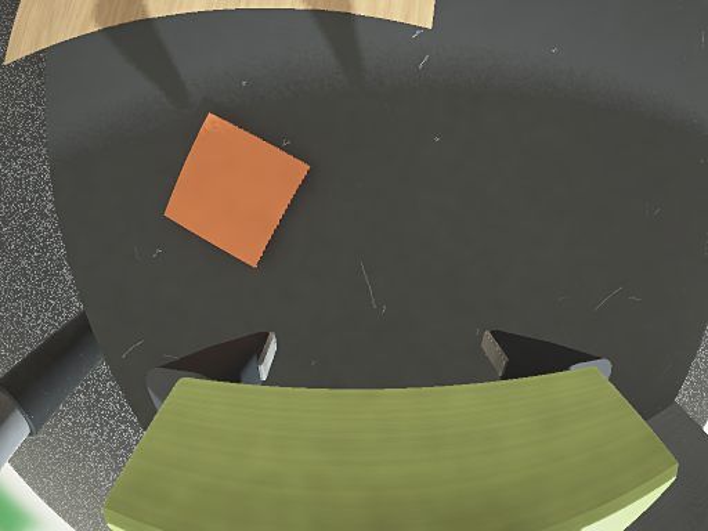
Q: how far till the fingertips are even with the spot at pixel (x=665, y=148)
Use centimetres. Answer in JSON.
A: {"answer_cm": 7.1}
Q: How far up or down in the gripper frame must the TCP shift to be aligned with the spot at pixel (x=665, y=148) in centimetres? Answer in JSON. Use signs: + is down.
A: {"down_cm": -10.8}
Q: How far left or right of the fingertips is the tile seen at (x=234, y=188) in centimetres? Answer in JSON. Positive means right.
A: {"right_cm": -7.3}
Q: Should the TCP slide left or right to align with the spot at pixel (x=665, y=148)? Answer in JSON.
A: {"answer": "right"}
Q: From the tips of the fingers, how far forward along the approach axis is the tile seen at (x=234, y=188) in centimetres? Answer in JSON.
A: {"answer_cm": 5.4}
Q: How far must the fingertips go to be at the spot at pixel (x=560, y=338) in centimetres? Answer in JSON.
A: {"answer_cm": 17.1}
Q: Give the two-axis move, ignoring depth, that centers the gripper on the spot at pixel (x=386, y=4). Use centimetres. Answer in JSON. Use signs: + is right and down.
A: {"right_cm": 0.7, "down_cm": -15.8}
Q: vertical offset of the tile seen at (x=234, y=188) from the tool axis in the gripper's own frame in centimetres? Answer in JSON. Count down as positive.
A: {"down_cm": -5.6}
